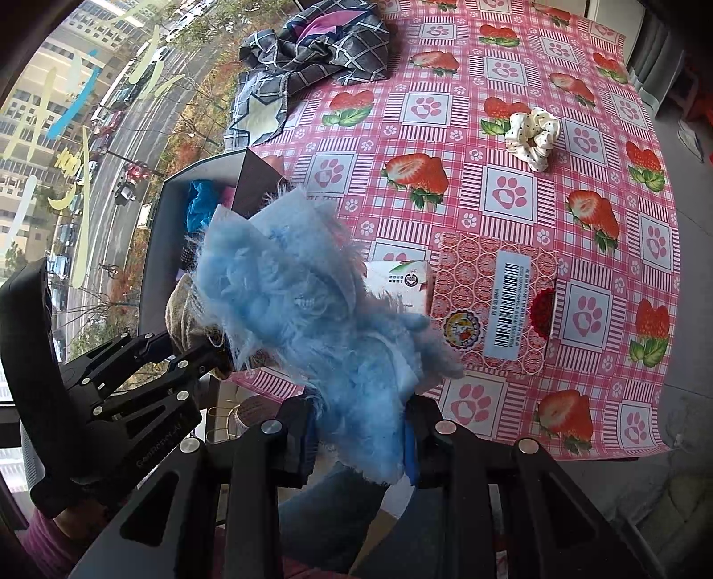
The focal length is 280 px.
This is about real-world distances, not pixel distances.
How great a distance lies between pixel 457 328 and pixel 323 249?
96mm

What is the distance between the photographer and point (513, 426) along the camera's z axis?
9.70 inches

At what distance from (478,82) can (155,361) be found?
52.2 cm

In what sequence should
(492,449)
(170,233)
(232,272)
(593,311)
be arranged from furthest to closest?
(170,233), (593,311), (232,272), (492,449)

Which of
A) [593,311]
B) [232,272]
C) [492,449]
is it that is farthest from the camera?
[593,311]

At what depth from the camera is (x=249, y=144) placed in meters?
0.408

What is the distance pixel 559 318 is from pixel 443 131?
281 millimetres

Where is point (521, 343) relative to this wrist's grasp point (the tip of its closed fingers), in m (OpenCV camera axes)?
(0.092, -0.014, 0.008)

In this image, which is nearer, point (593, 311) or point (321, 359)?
point (321, 359)

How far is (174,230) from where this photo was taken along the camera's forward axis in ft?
1.265

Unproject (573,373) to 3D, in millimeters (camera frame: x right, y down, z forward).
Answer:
(248, 80, 240)

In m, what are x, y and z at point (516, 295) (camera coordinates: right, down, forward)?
(0.090, -0.005, 0.140)

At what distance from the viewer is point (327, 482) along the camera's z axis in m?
0.412

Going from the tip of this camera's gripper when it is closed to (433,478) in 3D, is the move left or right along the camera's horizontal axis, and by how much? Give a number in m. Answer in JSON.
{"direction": "right", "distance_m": 0.019}

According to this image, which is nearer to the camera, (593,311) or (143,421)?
(143,421)

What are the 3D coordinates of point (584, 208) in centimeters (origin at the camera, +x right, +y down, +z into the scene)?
(28.3, -12.1, 24.3)

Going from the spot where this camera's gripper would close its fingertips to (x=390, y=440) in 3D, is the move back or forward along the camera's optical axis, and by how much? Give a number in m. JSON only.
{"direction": "back", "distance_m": 0.042}

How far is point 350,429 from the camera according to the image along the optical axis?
9.1cm

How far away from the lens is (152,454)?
0.273ft

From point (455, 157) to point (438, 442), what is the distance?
1.114ft

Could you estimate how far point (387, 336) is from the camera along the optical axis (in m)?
0.096

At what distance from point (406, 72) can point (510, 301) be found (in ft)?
1.395

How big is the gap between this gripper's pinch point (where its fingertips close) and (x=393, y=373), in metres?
0.042

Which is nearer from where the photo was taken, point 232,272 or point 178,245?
point 232,272

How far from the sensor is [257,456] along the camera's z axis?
0.201 feet

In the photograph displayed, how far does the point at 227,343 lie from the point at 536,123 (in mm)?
391

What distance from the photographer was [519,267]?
0.140 m
